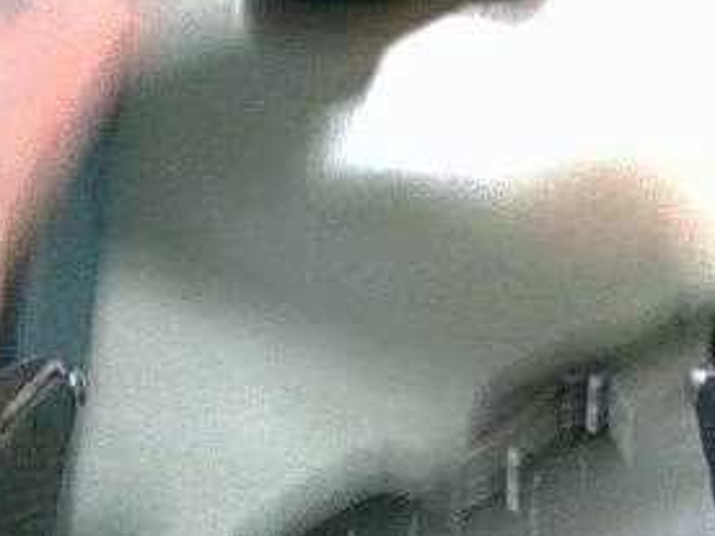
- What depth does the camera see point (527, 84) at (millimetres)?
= 720
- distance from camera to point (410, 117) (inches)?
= 25.8
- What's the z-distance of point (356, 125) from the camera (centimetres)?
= 66.0
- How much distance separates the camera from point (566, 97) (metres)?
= 0.716
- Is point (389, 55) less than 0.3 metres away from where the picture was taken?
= no
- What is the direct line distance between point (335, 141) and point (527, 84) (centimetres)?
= 14.8
